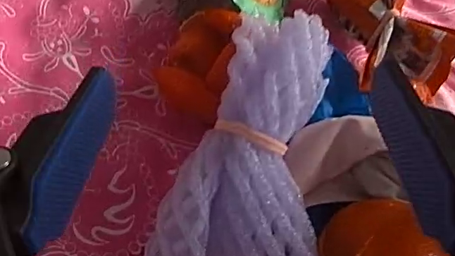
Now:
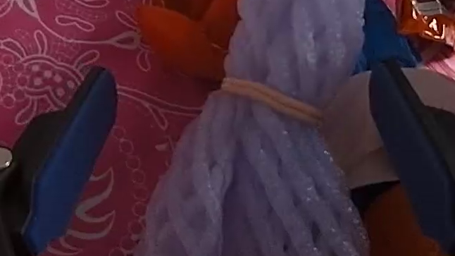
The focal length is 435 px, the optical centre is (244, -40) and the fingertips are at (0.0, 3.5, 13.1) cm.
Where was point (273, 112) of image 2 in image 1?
[249, 143]
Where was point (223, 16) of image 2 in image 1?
[219, 76]
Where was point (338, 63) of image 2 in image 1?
[296, 111]
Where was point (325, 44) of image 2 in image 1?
[286, 97]
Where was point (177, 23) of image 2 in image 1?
[186, 80]
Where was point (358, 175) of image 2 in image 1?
[317, 196]
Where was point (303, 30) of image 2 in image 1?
[272, 87]
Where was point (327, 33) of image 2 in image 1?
[288, 90]
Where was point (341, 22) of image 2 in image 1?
[301, 82]
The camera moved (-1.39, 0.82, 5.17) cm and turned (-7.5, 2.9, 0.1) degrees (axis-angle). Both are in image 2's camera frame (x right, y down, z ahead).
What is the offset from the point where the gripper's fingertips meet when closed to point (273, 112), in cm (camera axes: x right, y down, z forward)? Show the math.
Match in image 1: (249, 143)
Lens distortion: noticeable, but triangulation still works here
Without the rotation = (249, 143) rotated by (7.5, -2.9, -0.1) degrees = (227, 79)
Parallax in x = 227 - 273 = -46 px
Pixels from centre = 227 - 244 = -17 px
Depth = (focal length × move right - pixels from centre × move ahead) / parallax = (435 × (-1.39) - (-17) × 5.17) / (-46) = (-604.65 - (-87.89)) / (-46) = -516.76 / (-46) = 11.2 cm
Right of the camera ≈ 0.8 cm
Down from the camera ≈ 4.1 cm
From the fingertips = (right, down, depth) - fingertips = (0.8, 4.1, 11.2) - (0.0, 3.5, 13.1) = (0.8, 0.6, -1.9) cm
Between the fingers? yes
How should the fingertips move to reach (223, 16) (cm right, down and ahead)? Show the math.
Match in image 1: (219, 76)
Lens distortion: small
Without the rotation = (219, 76) rotated by (7.5, -2.9, -0.1) degrees = (198, 17)
Parallax in x = 198 - 223 = -25 px
Pixels from centre = 198 - 244 = -46 px
Depth = (focal length × move right - pixels from centre × move ahead) / parallax = (435 × (-1.39) - (-46) × 5.17) / (-25) = (-604.65 - (-237.82)) / (-25) = -366.83 / (-25) = 14.7 cm
Right of the camera = (x - centre x) × depth / focal length = (223 - 244) × 14.7 / 435 = -0.7 cm
Down from the camera = (y - centre y) × depth / focal length = (16 - (-40)) × 14.7 / 435 = 1.9 cm
From the fingertips = (right, down, depth) - fingertips = (-0.7, 1.9, 14.7) - (0.0, 3.5, 13.1) = (-0.7, -1.6, 1.6) cm
Between the fingers? no
